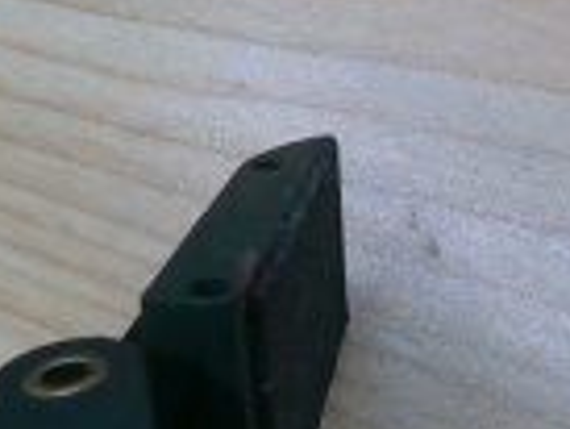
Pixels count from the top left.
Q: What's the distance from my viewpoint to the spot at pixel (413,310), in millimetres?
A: Somewhere near 114 mm.
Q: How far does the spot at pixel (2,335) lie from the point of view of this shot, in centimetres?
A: 12.5 cm from the camera.
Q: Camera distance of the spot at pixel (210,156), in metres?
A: 0.130 m from the camera.
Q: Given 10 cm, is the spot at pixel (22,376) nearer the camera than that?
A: Yes.
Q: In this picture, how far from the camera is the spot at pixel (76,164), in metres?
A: About 0.134 m.
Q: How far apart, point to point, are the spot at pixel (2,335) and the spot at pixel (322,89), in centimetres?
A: roughly 5.2 cm
